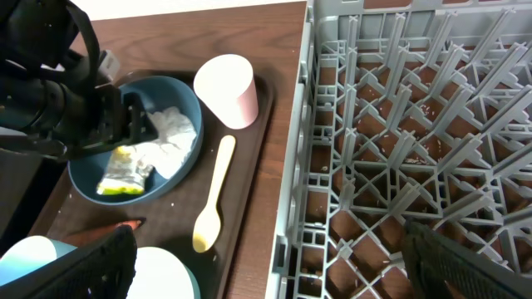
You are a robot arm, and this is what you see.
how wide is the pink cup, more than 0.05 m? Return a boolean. true
